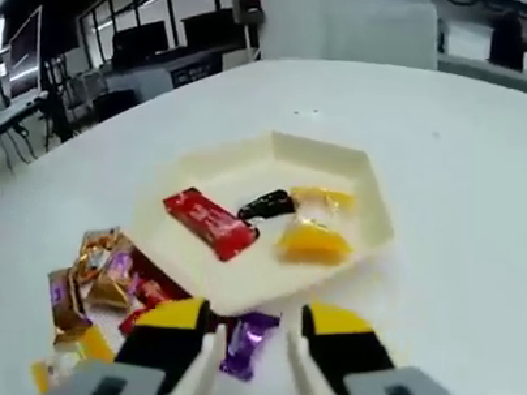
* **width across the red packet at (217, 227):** 0.03 meters
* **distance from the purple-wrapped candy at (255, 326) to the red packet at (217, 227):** 0.09 meters
